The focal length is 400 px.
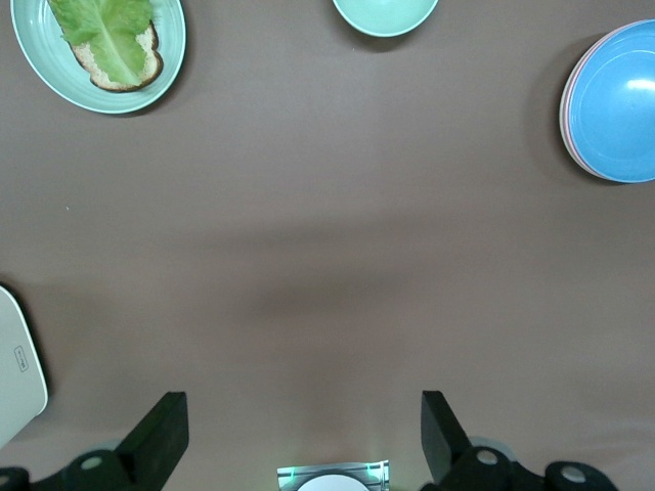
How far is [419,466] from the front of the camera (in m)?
0.691

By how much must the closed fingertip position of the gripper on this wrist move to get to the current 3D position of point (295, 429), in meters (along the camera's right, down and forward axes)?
(-0.049, 0.238, 0.497)

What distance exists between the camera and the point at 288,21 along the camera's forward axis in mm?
496

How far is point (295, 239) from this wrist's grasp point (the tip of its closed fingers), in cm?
41.8

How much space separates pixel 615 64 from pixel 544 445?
24.05 inches

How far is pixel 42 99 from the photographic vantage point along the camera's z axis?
0.510 m

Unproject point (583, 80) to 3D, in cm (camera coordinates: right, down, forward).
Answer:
(32.9, -22.1, 51.1)

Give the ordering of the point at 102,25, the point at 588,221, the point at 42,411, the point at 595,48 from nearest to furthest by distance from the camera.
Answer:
the point at 102,25 < the point at 595,48 < the point at 588,221 < the point at 42,411

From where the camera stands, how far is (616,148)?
54.4cm

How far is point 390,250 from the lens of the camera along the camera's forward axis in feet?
1.912

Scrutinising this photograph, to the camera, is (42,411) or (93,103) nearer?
(93,103)

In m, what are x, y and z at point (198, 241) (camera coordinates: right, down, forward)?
(-0.190, -0.012, 0.568)

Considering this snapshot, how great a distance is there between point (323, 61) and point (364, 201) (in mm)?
190

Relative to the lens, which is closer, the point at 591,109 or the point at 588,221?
the point at 591,109

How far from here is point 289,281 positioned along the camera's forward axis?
58.9cm

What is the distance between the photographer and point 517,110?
1.758ft

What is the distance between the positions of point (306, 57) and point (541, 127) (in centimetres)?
33.4

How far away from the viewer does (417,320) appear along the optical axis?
0.615 metres

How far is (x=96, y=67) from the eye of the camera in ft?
1.572

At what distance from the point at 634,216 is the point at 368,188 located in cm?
39.8

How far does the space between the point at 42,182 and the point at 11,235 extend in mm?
93

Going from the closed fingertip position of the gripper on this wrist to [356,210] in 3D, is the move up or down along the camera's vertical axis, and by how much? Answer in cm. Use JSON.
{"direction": "up", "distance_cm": 11.9}

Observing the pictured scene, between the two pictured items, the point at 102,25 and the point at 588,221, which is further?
the point at 588,221

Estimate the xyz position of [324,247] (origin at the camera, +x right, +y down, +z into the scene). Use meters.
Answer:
(-0.008, -0.004, 0.577)

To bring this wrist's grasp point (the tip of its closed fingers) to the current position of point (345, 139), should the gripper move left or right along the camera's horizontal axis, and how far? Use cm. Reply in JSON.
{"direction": "right", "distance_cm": 3.0}

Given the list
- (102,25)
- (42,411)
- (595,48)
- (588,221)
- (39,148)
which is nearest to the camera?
(102,25)

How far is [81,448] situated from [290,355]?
391 mm
